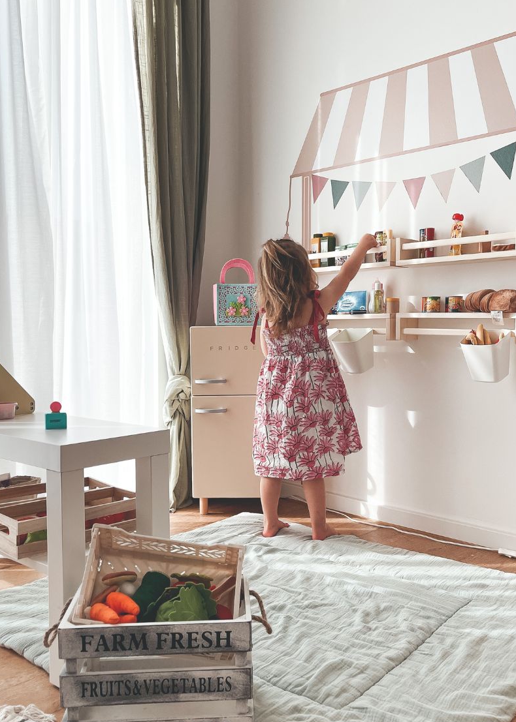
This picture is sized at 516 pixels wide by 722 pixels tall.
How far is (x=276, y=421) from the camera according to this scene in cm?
287

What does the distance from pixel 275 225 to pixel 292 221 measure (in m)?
0.14

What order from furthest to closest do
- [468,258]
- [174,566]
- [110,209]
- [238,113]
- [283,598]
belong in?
[238,113]
[110,209]
[468,258]
[283,598]
[174,566]

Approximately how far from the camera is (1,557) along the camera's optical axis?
2650mm

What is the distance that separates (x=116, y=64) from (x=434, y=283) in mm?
1817

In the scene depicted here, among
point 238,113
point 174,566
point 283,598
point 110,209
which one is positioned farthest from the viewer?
point 238,113

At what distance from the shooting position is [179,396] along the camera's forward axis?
349cm

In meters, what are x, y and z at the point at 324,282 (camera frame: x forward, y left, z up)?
(3.45, -0.34, 0.40)

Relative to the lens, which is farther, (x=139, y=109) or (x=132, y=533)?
(x=139, y=109)

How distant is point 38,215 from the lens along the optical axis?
2.89 meters

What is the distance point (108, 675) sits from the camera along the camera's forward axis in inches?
56.2

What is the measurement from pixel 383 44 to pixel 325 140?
51cm

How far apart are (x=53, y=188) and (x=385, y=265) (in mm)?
1493

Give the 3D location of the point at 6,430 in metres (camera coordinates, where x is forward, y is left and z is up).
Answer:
(1.88, 0.69, -0.19)

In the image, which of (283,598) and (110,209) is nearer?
(283,598)

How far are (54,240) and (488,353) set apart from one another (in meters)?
1.88

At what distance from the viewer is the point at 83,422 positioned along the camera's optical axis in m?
2.04

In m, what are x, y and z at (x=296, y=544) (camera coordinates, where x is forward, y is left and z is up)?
(2.81, -0.16, -0.75)

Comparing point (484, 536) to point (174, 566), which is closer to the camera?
point (174, 566)

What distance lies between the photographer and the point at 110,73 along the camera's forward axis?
3217 mm

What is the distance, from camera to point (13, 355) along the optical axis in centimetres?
285

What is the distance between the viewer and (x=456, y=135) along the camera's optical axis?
2862mm

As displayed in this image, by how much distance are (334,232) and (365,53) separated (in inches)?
33.1
